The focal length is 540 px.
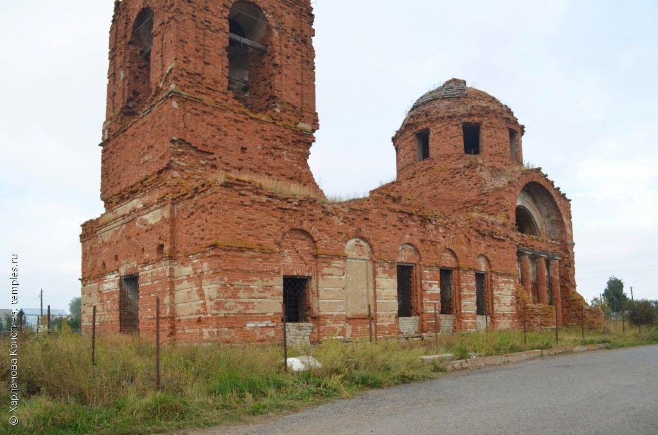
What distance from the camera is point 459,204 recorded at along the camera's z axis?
78.9 ft

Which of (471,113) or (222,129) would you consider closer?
(222,129)

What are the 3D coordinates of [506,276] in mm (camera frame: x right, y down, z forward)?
(6649, 2232, 20438)

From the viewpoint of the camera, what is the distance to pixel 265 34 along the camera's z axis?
17.8 m

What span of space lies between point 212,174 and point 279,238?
3273 millimetres

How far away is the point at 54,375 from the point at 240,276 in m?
4.57

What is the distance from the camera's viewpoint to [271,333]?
1210cm

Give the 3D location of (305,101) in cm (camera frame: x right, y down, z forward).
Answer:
(-76, -379, 1770)

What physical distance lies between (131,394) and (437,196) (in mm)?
19534

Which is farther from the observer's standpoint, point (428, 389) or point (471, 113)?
point (471, 113)

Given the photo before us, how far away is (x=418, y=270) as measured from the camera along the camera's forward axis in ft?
54.3

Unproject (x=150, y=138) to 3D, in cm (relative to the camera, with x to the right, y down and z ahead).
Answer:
(-495, -218, 1510)

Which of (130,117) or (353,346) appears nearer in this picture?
(353,346)

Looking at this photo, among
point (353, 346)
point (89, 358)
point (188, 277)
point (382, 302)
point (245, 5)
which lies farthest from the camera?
point (245, 5)

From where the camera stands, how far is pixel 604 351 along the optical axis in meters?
16.8

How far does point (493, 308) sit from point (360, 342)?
9972 millimetres

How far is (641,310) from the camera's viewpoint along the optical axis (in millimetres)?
28250

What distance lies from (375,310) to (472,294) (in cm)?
505

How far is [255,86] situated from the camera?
17.9 meters

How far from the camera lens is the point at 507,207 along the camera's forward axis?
73.0 ft

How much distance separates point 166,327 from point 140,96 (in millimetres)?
8641

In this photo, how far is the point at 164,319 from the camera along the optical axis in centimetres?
1282

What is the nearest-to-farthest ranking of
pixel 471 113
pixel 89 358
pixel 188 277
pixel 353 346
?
pixel 89 358 < pixel 353 346 < pixel 188 277 < pixel 471 113
